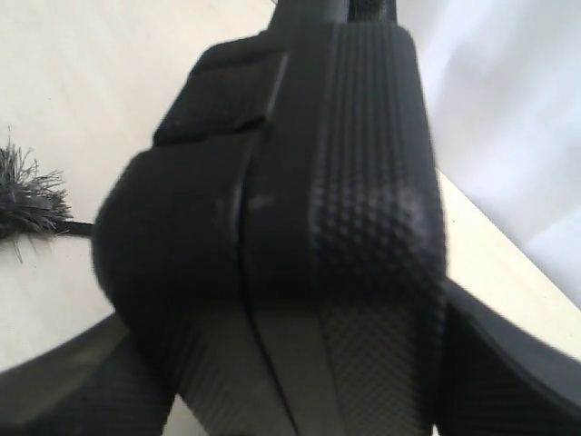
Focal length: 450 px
(1) In terms of depth, which comes first from the camera: the tuft at (28, 195) or the spot at pixel (391, 371)? Use a full sentence.
Solution: Looking at the tuft at (28, 195) and the spot at pixel (391, 371), the camera sits closer to the spot at pixel (391, 371).
(2) Based on this photo, what's the distance between the tuft at (28, 195) and the spot at pixel (418, 318) in metres? Use a full sentence.
Solution: The estimated distance from the spot at pixel (418, 318) to the tuft at (28, 195) is 0.248m.
(3) distance from the spot at pixel (81, 49) to the spot at pixel (456, 158) in metres? Use a full sentence.
Solution: The estimated distance from the spot at pixel (456, 158) to the spot at pixel (81, 49) is 0.390m.
(4) What's the distance between the spot at pixel (294, 175) and the spot at pixel (391, 371) in metres? Use a full sentence.
Solution: The actual distance between the spot at pixel (294, 175) and the spot at pixel (391, 371) is close to 0.042m.
(5) is the camera less than 0.05m away from the spot at pixel (294, 175)
Yes or no?
Solution: no
(6) Estimate the camera's range to the spot at pixel (450, 373). I need it in metres. Use a full sentence.
Solution: The estimated depth of the spot at pixel (450, 373) from the camera is 0.089m.
(7) Report the depth value at the spot at pixel (81, 49). I need it in metres. Use a full sentence.
Solution: Seen from the camera, the spot at pixel (81, 49) lies at a depth of 0.369m.
(8) Range to the spot at pixel (229, 313) in metres? Use a full sentence.
Solution: The distance between the lens and the spot at pixel (229, 313) is 0.068m.
